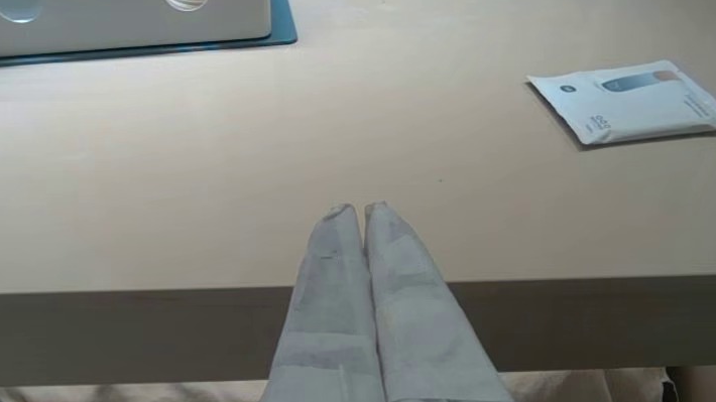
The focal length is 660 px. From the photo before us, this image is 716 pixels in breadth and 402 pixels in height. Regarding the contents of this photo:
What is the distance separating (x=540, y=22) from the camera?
0.644m

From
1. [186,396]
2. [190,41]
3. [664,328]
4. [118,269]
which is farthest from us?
[186,396]

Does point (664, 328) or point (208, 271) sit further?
point (664, 328)

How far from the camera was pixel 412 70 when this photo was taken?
566 millimetres

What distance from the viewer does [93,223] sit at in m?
0.403

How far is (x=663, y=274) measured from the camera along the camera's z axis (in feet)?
1.273

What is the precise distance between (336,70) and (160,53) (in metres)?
0.156

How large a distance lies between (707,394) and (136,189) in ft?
2.047

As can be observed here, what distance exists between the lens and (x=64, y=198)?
1.376 ft

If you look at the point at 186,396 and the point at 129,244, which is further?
the point at 186,396

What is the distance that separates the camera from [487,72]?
566mm

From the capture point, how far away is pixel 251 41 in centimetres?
59.4

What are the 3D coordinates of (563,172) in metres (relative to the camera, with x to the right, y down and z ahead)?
(0.137, -0.018, 0.461)

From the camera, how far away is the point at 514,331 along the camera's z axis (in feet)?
1.341

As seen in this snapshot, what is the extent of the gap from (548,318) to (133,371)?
0.266m

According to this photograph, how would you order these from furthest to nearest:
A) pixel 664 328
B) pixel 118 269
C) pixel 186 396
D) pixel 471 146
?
pixel 186 396 → pixel 471 146 → pixel 664 328 → pixel 118 269

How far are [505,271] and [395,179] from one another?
0.341ft

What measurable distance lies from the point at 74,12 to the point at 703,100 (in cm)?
50.5

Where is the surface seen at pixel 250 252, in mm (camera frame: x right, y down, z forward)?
(-66, 31, 387)

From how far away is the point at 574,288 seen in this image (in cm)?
38.7

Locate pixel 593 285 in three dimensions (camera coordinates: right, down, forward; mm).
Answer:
(134, 50, 388)

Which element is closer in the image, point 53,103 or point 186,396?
point 53,103

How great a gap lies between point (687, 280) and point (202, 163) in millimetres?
315
